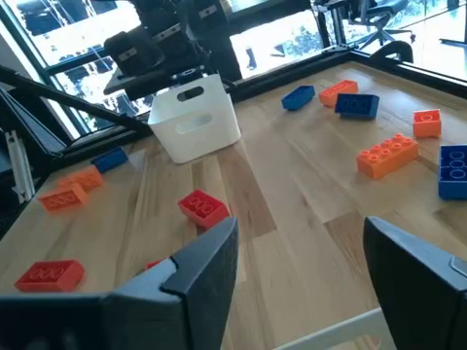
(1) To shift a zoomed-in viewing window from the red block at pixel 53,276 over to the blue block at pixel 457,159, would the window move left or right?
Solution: right
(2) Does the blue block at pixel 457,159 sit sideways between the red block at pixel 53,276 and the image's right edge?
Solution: yes
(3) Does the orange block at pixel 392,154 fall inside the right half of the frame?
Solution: yes
